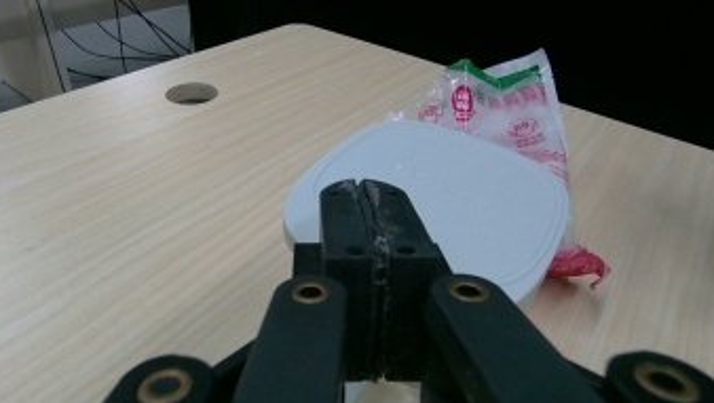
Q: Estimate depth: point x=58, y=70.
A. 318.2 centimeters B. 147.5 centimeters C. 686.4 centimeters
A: B.
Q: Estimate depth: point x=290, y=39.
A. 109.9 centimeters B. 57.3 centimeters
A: B.
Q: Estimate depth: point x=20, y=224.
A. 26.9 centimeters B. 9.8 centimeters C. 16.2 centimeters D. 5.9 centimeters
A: A.
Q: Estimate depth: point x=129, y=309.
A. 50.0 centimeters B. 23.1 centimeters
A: B.
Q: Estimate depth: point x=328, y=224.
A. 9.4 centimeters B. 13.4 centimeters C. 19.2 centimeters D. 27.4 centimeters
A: A.
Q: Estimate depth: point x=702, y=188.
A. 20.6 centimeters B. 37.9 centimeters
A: B.
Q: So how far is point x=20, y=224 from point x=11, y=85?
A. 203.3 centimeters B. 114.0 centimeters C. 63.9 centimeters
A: A.
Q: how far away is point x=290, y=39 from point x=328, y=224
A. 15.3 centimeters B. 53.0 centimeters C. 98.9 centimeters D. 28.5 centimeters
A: B.
